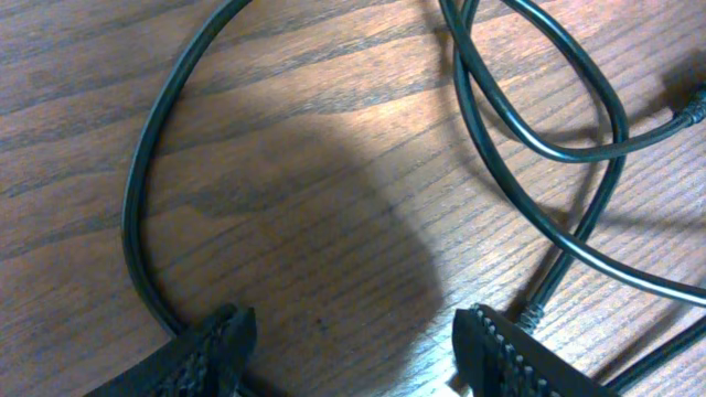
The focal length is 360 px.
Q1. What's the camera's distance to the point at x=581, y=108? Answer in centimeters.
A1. I'd say 12.1 cm.

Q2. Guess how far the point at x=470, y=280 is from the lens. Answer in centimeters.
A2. Approximately 11.1 cm.

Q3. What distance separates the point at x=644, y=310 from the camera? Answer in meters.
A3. 0.121 m from the camera.

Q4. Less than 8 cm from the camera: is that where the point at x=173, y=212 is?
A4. nope

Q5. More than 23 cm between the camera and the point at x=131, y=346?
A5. nope

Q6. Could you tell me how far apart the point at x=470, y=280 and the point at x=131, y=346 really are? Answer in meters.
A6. 0.097 m or so.

